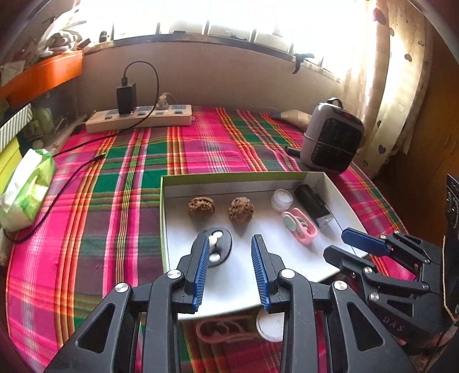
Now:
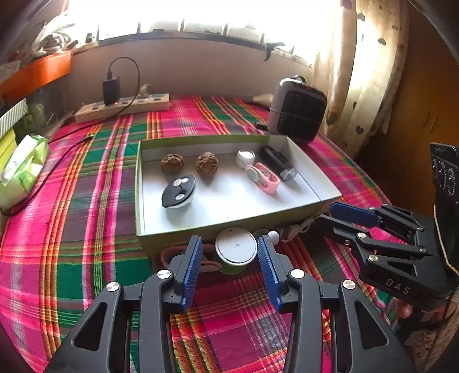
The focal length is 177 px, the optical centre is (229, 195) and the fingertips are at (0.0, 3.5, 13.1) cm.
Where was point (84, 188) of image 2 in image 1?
[96, 227]
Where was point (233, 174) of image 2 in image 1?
[268, 220]
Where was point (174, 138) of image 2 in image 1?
[203, 174]
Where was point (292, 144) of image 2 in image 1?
[329, 182]
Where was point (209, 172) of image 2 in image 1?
[244, 222]
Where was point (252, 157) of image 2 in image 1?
[289, 201]
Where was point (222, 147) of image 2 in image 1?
[256, 185]
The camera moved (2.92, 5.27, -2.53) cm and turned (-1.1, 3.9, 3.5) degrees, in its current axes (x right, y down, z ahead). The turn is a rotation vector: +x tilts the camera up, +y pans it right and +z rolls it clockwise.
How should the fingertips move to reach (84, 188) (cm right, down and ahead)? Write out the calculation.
Same point in image 1: (96, 227)
Lens distortion: too large to triangulate
Depth ~ 17.5 cm
Right of the camera ~ -19.1 cm
Down from the camera ~ -0.9 cm
From the fingertips = (right, down, depth) - fingertips = (-19.1, -0.9, 17.5) - (0.0, 3.5, 13.1) = (-19.1, -4.4, 4.4) cm
Between the fingers? no
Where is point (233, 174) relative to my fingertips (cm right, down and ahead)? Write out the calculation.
Same point in image 1: (268, 220)
Lens distortion: small
With the camera's turn undone = (268, 220) rotated by (1.1, -3.9, -3.5) degrees = (257, 214)
Disparity in y = 214 - 174 = 40 px
Pixels from centre = 214 - 195 = 19 px
Depth = (focal length * move down - pixels from centre * move ahead) / disparity = (177 * 5.27 - 19 * (-2.53)) / 40 = (932.79 - (-48.07)) / 40 = 980.86 / 40 = 24.5 cm
Right of the camera = (x - centre x) * depth / focal length = (233 - 229) * 24.5 / 177 = 0.6 cm
Down from the camera = (y - centre y) * depth / focal length = (174 - 195) * 24.5 / 177 = -2.9 cm
From the fingertips = (right, down, depth) - fingertips = (0.6, -2.9, 24.5) - (0.0, 3.5, 13.1) = (0.6, -6.4, 11.4) cm
Between the fingers? no
